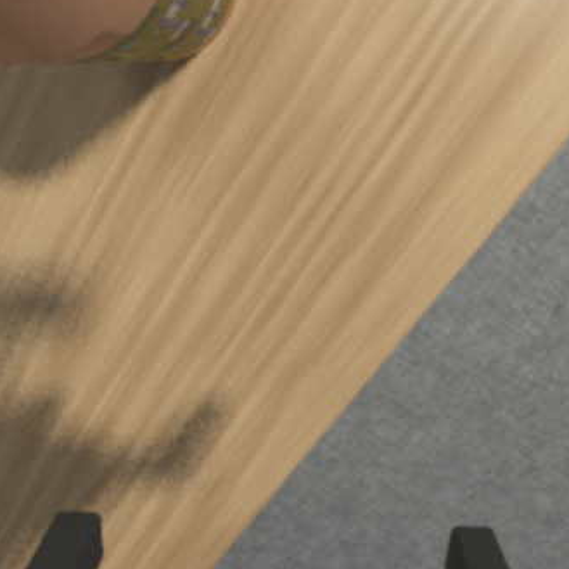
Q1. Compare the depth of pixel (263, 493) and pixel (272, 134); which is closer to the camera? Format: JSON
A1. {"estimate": "pixel (272, 134)"}

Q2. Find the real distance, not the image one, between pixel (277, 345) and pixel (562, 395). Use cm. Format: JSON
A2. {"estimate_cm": 123.1}

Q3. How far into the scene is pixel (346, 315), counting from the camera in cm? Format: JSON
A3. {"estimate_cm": 31.4}

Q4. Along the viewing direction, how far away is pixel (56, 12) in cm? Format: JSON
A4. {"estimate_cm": 13.1}

